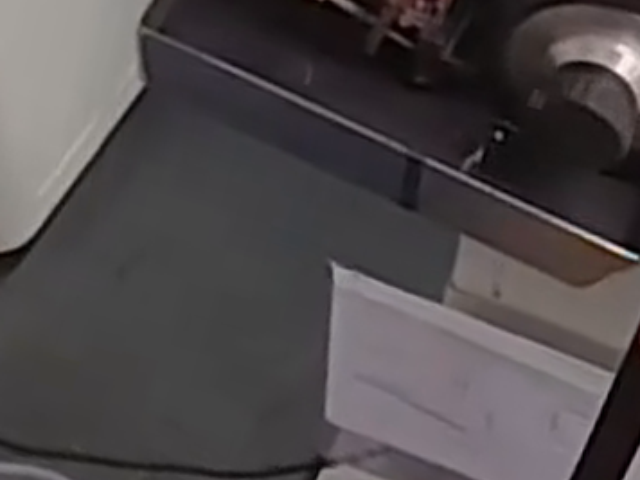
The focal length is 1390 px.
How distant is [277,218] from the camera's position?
175.3cm

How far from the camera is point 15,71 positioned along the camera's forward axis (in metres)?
1.520

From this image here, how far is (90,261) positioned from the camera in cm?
175.5

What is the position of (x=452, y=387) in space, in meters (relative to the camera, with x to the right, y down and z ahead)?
(0.081, 0.090, 0.840)

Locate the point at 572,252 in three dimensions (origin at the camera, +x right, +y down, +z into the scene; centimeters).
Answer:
(6.3, 0.3, 34.7)

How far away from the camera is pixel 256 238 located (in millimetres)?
1757

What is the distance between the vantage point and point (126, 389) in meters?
1.746

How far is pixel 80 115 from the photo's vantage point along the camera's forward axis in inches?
63.82

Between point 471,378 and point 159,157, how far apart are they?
3.242ft

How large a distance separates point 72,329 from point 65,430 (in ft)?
0.416

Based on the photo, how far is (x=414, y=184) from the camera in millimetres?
348

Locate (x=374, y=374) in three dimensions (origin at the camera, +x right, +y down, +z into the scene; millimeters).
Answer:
(34, 84, 860)

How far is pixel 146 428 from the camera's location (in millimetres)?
1744

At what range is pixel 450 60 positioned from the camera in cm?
35.2

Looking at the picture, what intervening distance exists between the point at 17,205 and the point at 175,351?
26.9cm
